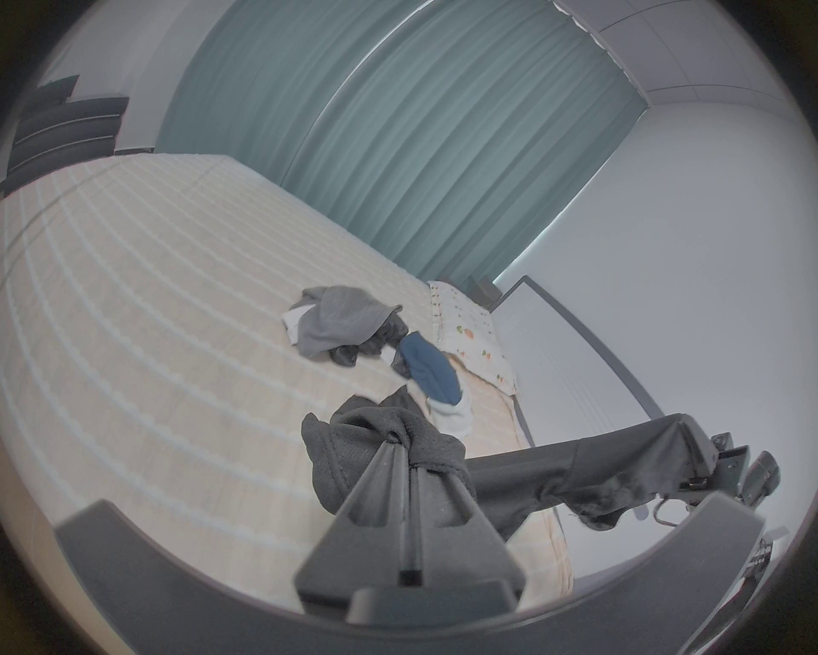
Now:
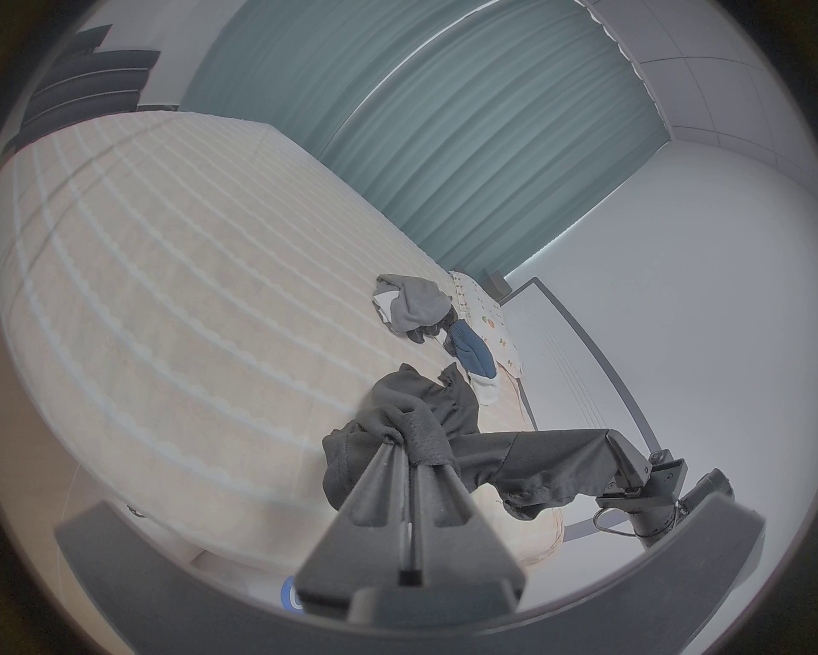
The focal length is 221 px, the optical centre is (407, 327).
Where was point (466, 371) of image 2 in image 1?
[426, 396]
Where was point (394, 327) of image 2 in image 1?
[302, 349]
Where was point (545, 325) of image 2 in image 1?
[540, 327]
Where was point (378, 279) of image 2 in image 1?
[303, 294]
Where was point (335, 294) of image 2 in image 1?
[229, 315]
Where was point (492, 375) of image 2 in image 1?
[456, 401]
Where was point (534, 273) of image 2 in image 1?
[524, 272]
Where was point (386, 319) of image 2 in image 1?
[293, 340]
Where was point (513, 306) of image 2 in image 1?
[504, 311]
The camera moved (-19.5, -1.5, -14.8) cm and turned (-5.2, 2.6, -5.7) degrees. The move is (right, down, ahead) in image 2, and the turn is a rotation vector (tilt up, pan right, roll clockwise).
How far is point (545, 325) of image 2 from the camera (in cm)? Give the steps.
Match in image 1: (540, 327)
Lens distortion: too large to triangulate
Depth by eye ≈ 116.3 cm
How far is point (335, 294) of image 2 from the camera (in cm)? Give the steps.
Match in image 1: (229, 315)
Lens distortion: too large to triangulate
Depth by eye ≈ 48.7 cm
